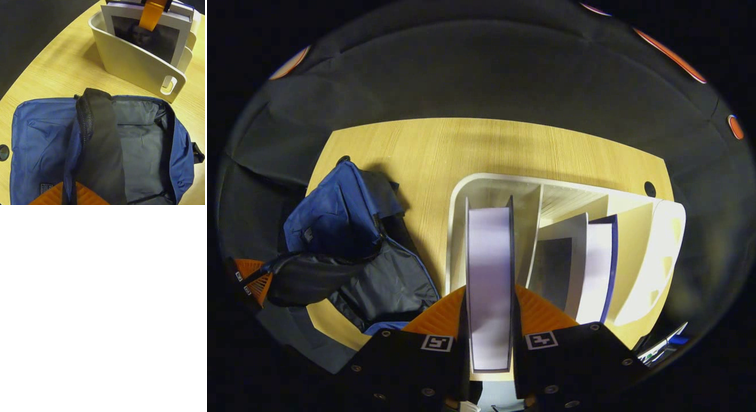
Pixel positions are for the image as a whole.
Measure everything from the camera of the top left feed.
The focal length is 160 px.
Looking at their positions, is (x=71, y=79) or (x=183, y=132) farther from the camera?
(x=71, y=79)

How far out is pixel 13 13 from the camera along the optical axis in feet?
1.028

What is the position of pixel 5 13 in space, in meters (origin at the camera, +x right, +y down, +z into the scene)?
(-0.216, -0.266, 0.290)

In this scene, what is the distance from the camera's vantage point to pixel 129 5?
254 millimetres

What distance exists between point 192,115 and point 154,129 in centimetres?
12.7

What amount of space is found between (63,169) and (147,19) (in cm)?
35.7

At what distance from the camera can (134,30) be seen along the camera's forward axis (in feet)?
1.002

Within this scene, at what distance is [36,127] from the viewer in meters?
0.308

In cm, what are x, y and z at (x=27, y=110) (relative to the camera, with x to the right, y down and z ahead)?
(-15.6, 1.6, 31.1)

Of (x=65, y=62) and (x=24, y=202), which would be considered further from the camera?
(x=65, y=62)

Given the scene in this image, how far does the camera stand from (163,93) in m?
0.394

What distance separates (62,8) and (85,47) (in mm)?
199

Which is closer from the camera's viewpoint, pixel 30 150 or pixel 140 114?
pixel 30 150

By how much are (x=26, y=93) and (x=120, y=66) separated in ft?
0.981

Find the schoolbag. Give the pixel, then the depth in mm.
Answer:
(44,148), 293 mm

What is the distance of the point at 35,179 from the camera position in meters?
0.261

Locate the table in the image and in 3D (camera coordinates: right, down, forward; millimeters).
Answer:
[64,67], at (-116, -128, 493)

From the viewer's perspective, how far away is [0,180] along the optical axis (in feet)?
1.124

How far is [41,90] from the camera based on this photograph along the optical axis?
18.24 inches
